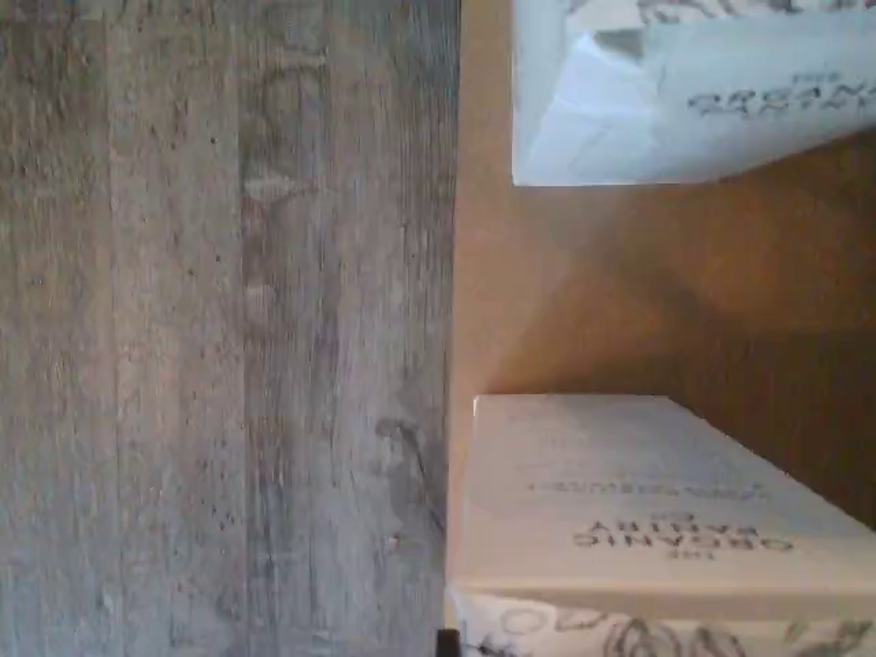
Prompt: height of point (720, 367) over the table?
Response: Around 0.0 cm.

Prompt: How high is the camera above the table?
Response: Around 28.2 cm.

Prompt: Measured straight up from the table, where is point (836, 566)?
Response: Around 17.0 cm.

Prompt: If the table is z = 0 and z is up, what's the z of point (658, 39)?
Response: Around 18.3 cm.

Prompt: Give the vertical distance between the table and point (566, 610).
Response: Around 18.5 cm.

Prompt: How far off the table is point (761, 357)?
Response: Around 0.0 cm.

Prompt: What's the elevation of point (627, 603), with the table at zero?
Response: Around 18.4 cm.

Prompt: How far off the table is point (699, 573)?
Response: Around 17.6 cm.

